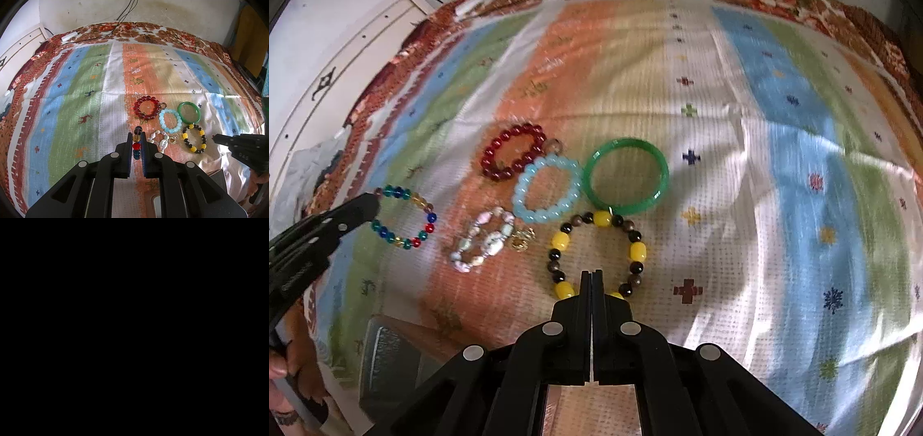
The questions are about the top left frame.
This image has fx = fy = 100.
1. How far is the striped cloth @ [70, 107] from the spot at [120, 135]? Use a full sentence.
distance from the striped cloth @ [70, 107] to the spot at [120, 135] is roughly 15.5 cm
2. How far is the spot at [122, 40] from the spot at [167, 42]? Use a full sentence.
distance from the spot at [122, 40] to the spot at [167, 42] is roughly 32.3 cm
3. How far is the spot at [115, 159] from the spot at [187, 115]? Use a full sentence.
distance from the spot at [115, 159] to the spot at [187, 115] is roughly 25.2 cm
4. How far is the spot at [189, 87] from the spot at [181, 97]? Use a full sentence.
distance from the spot at [189, 87] to the spot at [181, 97] is roughly 7.7 cm
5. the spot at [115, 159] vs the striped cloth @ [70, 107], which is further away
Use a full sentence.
Between the spot at [115, 159] and the striped cloth @ [70, 107], the greater distance from the camera belongs to the striped cloth @ [70, 107].
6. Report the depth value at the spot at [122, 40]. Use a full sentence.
In this image, the depth of the spot at [122, 40] is roughly 54.1 cm.
